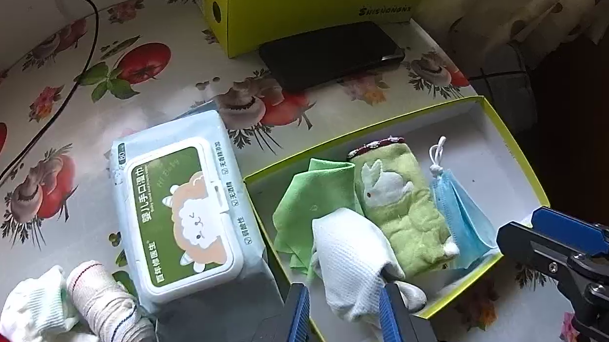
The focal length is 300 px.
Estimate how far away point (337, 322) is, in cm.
22.1
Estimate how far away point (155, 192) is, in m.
0.158
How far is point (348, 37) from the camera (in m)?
0.315
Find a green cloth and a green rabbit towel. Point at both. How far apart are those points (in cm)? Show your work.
Green cloth: pixel (319, 191), depth ≈ 21.4 cm
Green rabbit towel: pixel (391, 185), depth ≈ 23.0 cm
Offset in the image plane ≈ 5.4 cm
Depth offset = 23.0 - 21.4 = 1.6 cm
Total distance = √(offset in the image plane² + depth offset²) = √(5.4² + 1.6²) = 5.6 cm
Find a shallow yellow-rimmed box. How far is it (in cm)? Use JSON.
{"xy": [484, 156], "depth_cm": 31.5}
